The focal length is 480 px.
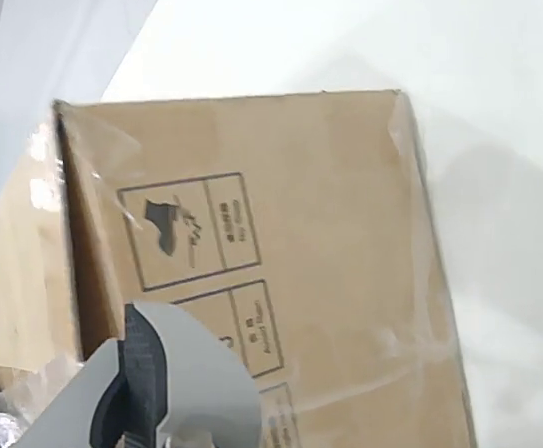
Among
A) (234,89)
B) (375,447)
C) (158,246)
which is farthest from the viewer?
(234,89)

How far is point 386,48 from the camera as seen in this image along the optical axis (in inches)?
10.08

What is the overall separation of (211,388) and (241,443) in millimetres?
11

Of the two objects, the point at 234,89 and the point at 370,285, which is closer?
the point at 370,285

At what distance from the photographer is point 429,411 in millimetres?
226

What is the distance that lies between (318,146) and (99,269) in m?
0.102

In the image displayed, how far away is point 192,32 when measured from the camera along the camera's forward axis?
0.364m

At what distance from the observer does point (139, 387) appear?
0.097 meters

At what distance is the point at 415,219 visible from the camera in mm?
238

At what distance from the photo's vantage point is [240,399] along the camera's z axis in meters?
0.089

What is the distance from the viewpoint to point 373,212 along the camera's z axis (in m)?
0.220

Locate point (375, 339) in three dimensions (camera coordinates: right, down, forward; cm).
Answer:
(4.2, 4.9, 21.0)

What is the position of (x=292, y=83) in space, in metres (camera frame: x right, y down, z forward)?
(0.010, -0.078, 0.303)

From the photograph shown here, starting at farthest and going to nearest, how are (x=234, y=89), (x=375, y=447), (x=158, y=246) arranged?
1. (x=234, y=89)
2. (x=375, y=447)
3. (x=158, y=246)

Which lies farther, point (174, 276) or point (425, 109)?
point (425, 109)

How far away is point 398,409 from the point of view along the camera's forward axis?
0.699ft

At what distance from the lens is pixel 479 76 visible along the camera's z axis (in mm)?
228

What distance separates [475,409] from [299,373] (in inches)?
4.45

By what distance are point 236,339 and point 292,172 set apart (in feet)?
0.221

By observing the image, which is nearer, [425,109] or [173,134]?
[173,134]

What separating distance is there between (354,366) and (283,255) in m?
0.056

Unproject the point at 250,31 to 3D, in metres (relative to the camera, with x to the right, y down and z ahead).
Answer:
(-0.015, -0.115, 0.321)
